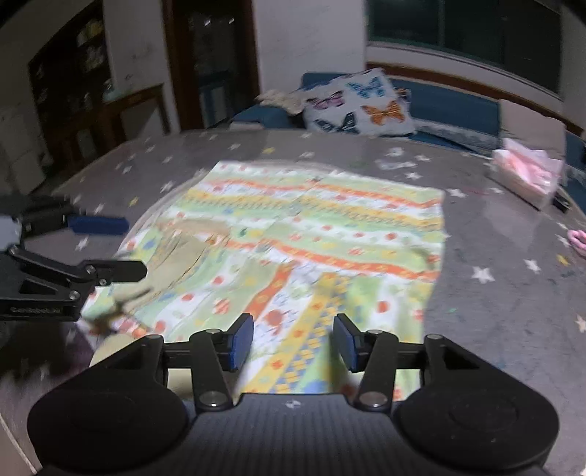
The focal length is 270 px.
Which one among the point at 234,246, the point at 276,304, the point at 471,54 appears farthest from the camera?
the point at 471,54

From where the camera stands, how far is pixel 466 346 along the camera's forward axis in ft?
0.545

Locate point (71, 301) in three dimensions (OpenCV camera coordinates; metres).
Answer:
(-0.126, 0.027, 0.115)

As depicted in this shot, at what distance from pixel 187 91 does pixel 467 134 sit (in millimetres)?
2347

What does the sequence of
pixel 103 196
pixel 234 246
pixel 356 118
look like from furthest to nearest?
1. pixel 356 118
2. pixel 103 196
3. pixel 234 246

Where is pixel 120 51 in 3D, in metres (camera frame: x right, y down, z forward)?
(-1.705, -1.994, 1.709)

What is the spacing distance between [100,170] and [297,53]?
169.7cm

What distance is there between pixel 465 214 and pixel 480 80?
2.322 m

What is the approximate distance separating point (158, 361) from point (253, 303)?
125 mm

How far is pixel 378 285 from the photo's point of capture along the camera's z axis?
0.625 feet

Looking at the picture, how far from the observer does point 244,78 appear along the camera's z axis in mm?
3097

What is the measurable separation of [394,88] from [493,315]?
1.699 meters

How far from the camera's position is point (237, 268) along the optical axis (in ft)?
0.734

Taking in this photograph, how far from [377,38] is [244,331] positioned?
2668 millimetres

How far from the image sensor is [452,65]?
1.550m

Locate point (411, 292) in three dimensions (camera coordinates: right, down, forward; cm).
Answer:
(8.8, 2.9, 18.7)

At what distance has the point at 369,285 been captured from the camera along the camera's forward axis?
192 millimetres

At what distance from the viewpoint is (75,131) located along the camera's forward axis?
166.0 centimetres

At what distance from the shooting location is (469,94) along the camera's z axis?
1.264m

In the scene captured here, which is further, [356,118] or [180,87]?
[180,87]

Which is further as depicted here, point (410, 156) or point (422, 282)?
point (410, 156)

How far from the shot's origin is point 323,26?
1.387 m

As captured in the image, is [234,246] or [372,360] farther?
[234,246]
